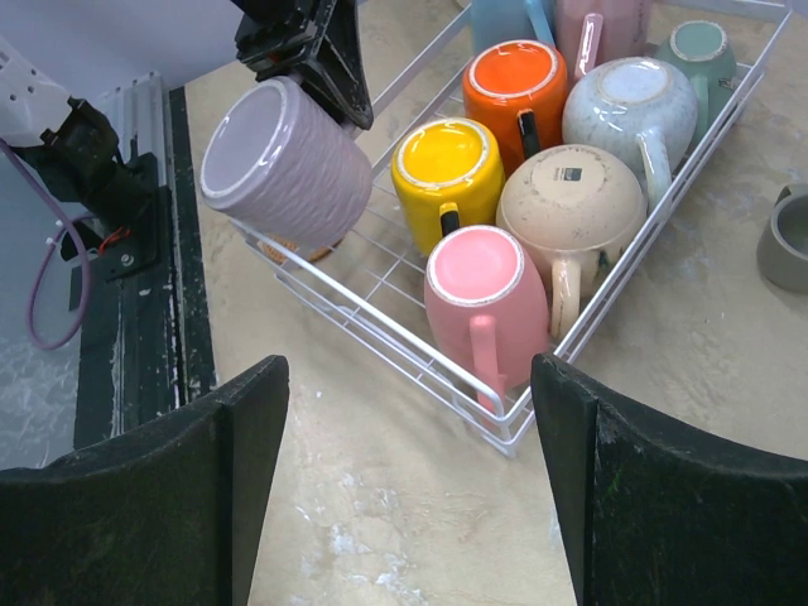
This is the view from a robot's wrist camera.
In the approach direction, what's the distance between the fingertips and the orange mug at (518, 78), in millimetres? Approximately 303 mm
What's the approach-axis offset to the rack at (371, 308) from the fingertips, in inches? Approximately 4.5 in
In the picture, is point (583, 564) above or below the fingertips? Below
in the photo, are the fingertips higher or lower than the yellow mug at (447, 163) Lower
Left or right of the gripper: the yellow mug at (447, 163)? Right
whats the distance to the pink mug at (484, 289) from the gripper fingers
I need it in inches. Approximately 5.7 in
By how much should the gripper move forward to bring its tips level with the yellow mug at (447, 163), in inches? Approximately 9.0 in
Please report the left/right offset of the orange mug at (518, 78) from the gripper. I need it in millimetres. Right by 85 mm
